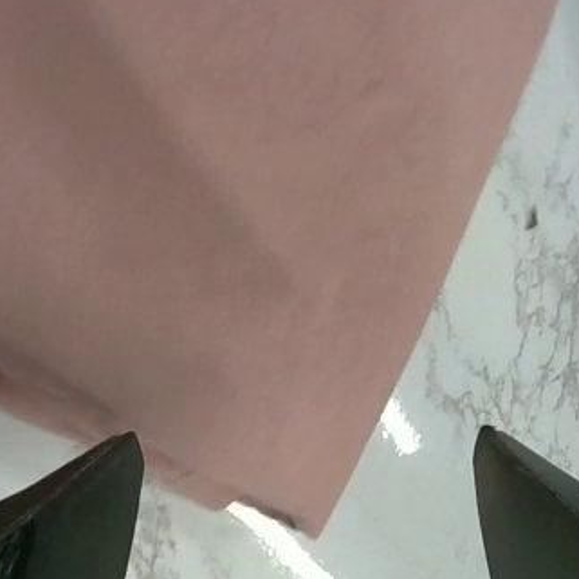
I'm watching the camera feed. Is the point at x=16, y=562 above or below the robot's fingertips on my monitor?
Below.

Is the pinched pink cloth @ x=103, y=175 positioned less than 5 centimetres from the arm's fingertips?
No.

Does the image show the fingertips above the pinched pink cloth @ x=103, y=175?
No.

